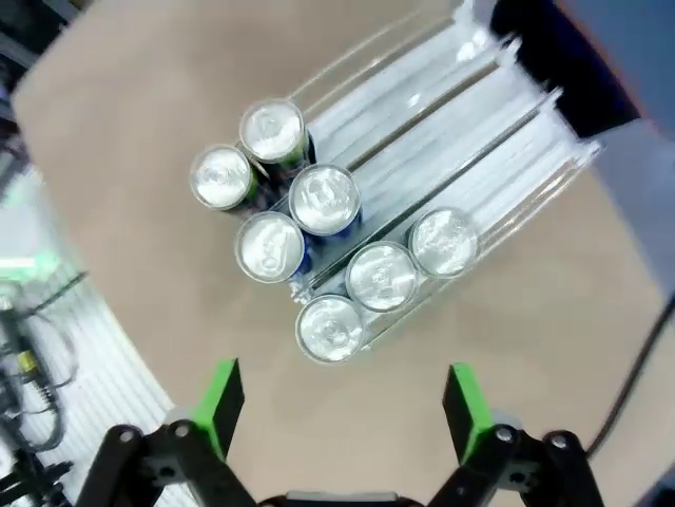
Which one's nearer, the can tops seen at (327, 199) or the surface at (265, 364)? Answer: Closer: the can tops seen at (327, 199)
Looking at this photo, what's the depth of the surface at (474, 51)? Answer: 390 millimetres, roughly.
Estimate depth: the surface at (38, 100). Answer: The surface at (38, 100) sits about 440 millimetres away.
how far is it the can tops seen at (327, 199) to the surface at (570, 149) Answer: Straight line: 325 millimetres.
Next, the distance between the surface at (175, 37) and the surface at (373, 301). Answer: approx 443 millimetres
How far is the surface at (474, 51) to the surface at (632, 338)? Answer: It comes to 423 millimetres.
